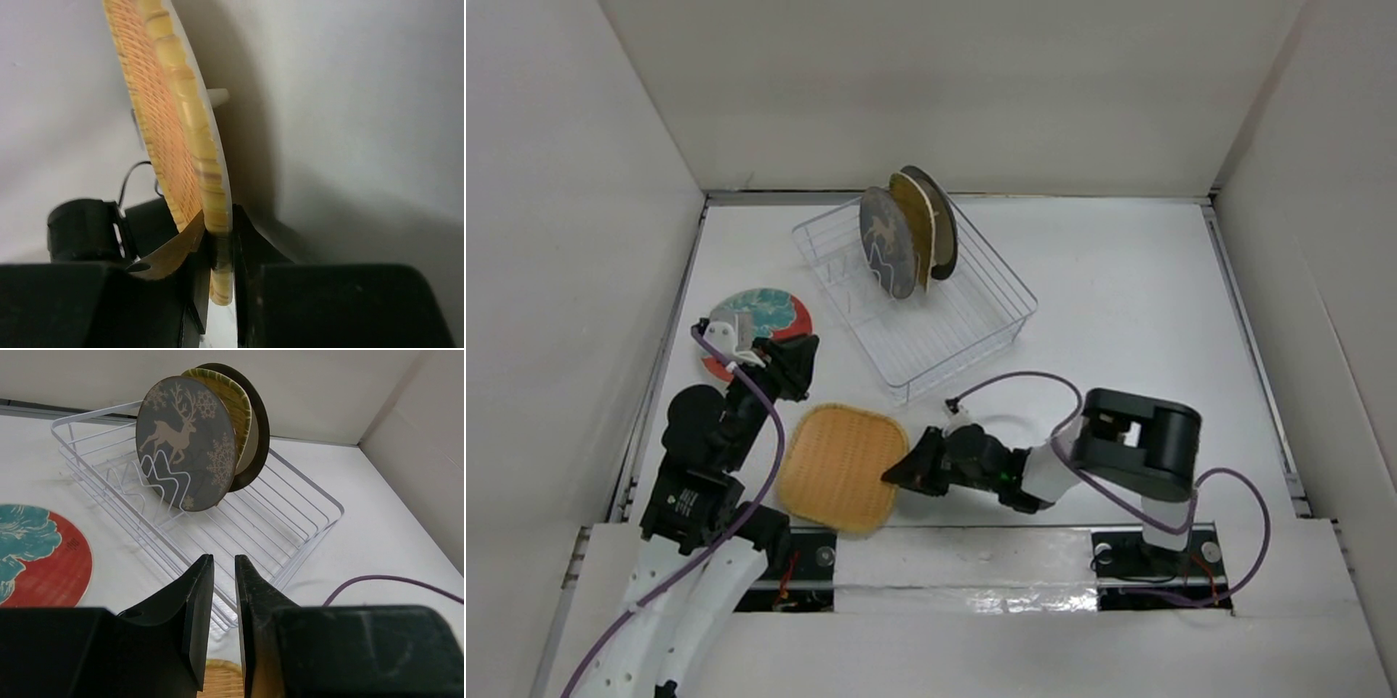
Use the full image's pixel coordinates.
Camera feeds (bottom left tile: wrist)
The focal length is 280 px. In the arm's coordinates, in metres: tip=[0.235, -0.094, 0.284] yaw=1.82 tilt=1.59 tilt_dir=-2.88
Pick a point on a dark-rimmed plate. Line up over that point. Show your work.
Dark-rimmed plate: pixel (261, 430)
Spot straight below the gripper: (158, 679)
Gap right in the picture: about 0.087 m
Gap up in the picture: about 0.333 m
Picture right, in the arm's axes = (cos(yaw), sin(yaw)) = (cos(1.82), sin(1.82)) = (-0.247, 0.969)
Picture up, in the arm's axes = (-sin(yaw), cos(yaw)) = (-0.969, -0.247)
Move = gap right * picture right + gap up * picture up = 0.087 * (-0.247, 0.969) + 0.333 * (-0.969, -0.247) = (-0.344, 0.002) m
Target = tip + move = (0.235, -0.094) + (-0.344, 0.002) = (-0.109, -0.092) m
Length of the move = sqrt((-0.344)^2 + 0.002^2) = 0.344 m
Lined up to begin with (within 0.02 m)? 0.344 >= 0.02, so no
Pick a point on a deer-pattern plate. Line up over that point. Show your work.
Deer-pattern plate: pixel (187, 440)
Spot straight below the gripper: (158, 679)
Gap right in the picture: about -0.025 m (measured in the arm's xy plane; from this camera angle, the point appears right of the landing spot)
Gap up in the picture: about 0.317 m
Picture right, in the arm's axes = (cos(yaw), sin(yaw)) = (cos(1.82), sin(1.82)) = (-0.247, 0.969)
Picture up, in the arm's axes = (-sin(yaw), cos(yaw)) = (-0.969, -0.247)
Move = gap right * picture right + gap up * picture up = -0.025 * (-0.247, 0.969) + 0.317 * (-0.969, -0.247) = (-0.301, -0.103) m
Target = tip + move = (0.235, -0.094) + (-0.301, -0.103) = (-0.066, -0.197) m
Length of the move = sqrt((-0.301)^2 + (-0.103)^2) = 0.318 m
Lined up to begin with (within 0.02 m)? 0.318 >= 0.02, so no
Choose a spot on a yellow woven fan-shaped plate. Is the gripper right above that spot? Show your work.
Yellow woven fan-shaped plate: pixel (234, 401)
Spot straight below the gripper: (158, 679)
Gap right in the picture: about 0.030 m
Gap up in the picture: about 0.344 m
Picture right, in the arm's axes = (cos(yaw), sin(yaw)) = (cos(1.82), sin(1.82)) = (-0.247, 0.969)
Picture up, in the arm's axes = (-sin(yaw), cos(yaw)) = (-0.969, -0.247)
Move = gap right * picture right + gap up * picture up = 0.030 * (-0.247, 0.969) + 0.344 * (-0.969, -0.247) = (-0.341, -0.056) m
Target = tip + move = (0.235, -0.094) + (-0.341, -0.056) = (-0.106, -0.150) m
Length of the move = sqrt((-0.341)^2 + (-0.056)^2) = 0.346 m
Lined up (within 0.02 m)? 0.346 >= 0.02, so no
